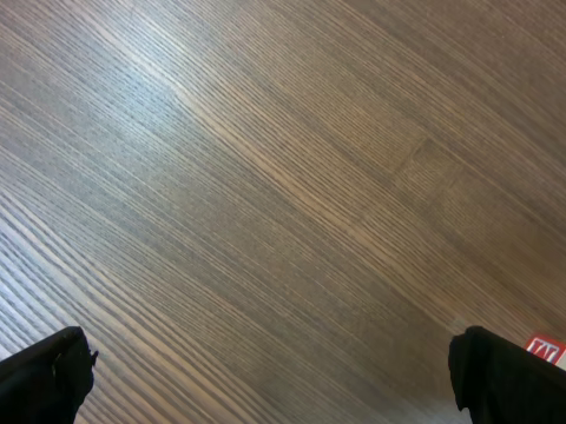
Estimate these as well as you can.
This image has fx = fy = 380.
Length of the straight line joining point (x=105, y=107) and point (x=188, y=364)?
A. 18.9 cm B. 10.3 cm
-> A.
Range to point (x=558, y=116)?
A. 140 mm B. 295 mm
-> B.
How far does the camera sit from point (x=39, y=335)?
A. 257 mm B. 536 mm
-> A.
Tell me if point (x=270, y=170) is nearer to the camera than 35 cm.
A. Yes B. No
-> A.
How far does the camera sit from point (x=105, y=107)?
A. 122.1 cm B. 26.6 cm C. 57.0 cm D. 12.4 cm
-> B.
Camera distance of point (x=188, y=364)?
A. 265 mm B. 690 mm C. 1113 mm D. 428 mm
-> A.
